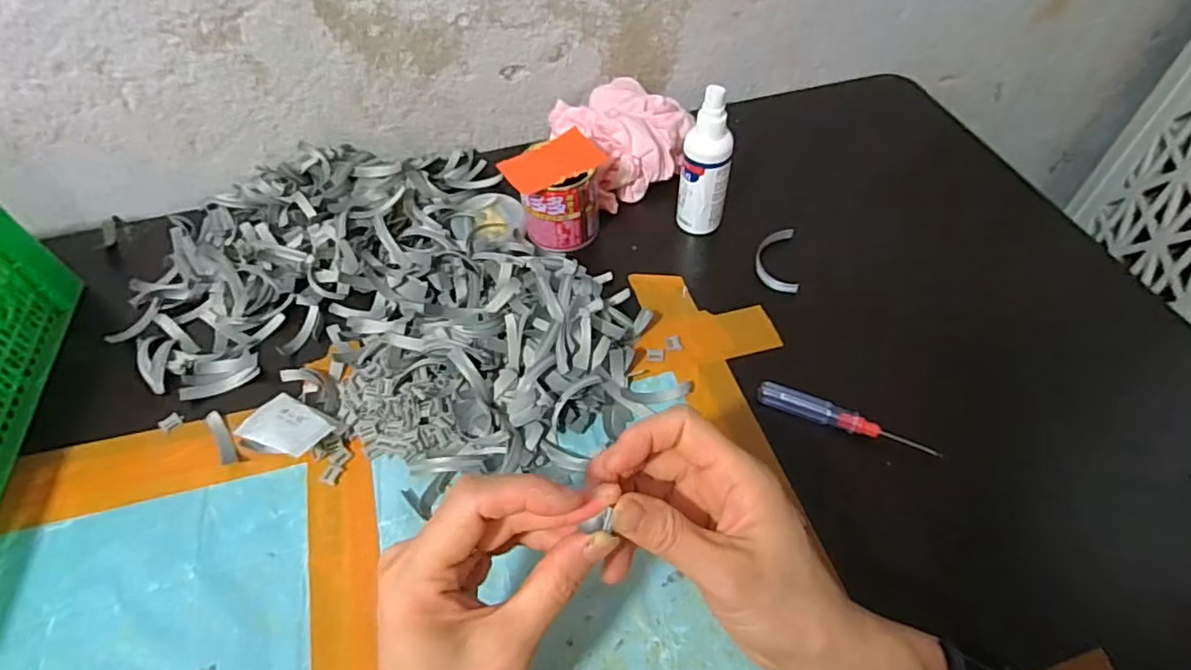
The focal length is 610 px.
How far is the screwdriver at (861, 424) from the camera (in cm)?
42.0
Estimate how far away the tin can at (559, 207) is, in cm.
51.5
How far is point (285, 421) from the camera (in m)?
0.409
